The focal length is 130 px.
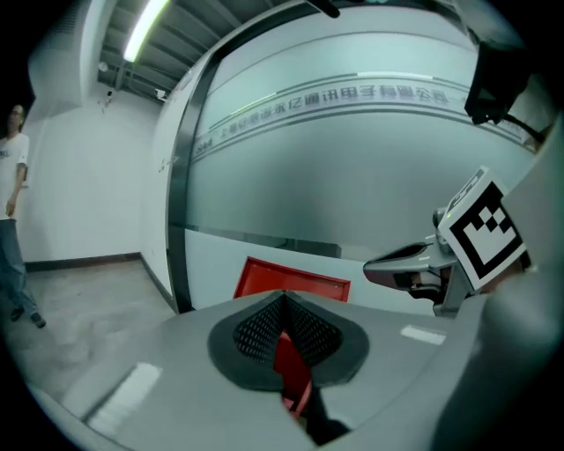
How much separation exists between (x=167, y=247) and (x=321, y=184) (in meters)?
0.953

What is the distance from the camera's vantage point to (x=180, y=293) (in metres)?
0.751

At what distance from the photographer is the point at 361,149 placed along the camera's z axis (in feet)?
1.026

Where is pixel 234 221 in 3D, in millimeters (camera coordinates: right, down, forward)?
(-193, -13, 540)

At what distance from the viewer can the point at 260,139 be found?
467mm

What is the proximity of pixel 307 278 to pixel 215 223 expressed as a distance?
1.590ft

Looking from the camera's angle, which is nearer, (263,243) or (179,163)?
(263,243)

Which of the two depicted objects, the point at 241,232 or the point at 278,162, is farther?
the point at 241,232

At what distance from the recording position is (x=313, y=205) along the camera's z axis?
0.386 m

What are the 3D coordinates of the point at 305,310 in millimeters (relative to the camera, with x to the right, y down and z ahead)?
(16, 57, 78)

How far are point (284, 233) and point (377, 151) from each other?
1.229 ft

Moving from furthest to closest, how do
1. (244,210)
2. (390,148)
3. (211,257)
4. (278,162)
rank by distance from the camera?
(211,257) > (244,210) > (278,162) > (390,148)

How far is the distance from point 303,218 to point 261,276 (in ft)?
0.822

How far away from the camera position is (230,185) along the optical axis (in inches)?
21.57

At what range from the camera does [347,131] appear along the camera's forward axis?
0.325m

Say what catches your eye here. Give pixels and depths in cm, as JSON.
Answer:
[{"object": "lid", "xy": [291, 280], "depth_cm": 40.4}]

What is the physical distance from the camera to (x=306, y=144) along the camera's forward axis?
0.385 meters

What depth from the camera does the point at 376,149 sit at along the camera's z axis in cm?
29.3
